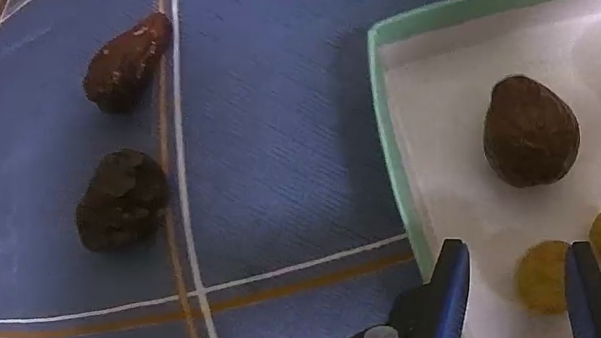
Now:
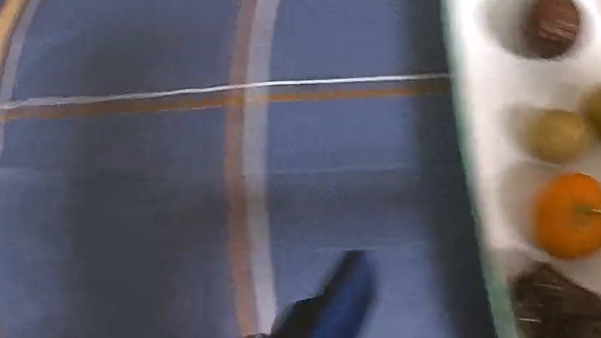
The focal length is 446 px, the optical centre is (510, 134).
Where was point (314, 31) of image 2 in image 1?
[247, 206]
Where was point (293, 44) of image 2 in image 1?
[231, 225]
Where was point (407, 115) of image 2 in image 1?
[382, 297]
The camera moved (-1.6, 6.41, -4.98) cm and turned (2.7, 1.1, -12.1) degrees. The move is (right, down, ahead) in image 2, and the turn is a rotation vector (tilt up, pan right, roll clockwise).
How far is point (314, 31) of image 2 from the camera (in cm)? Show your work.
Same point in image 1: (247, 206)
Lens distortion: too large to triangulate
Estimated depth ≈ 20.2 cm
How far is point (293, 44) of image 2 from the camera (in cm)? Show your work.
Same point in image 1: (231, 225)
Lens distortion: too large to triangulate
Estimated depth ≈ 19.7 cm
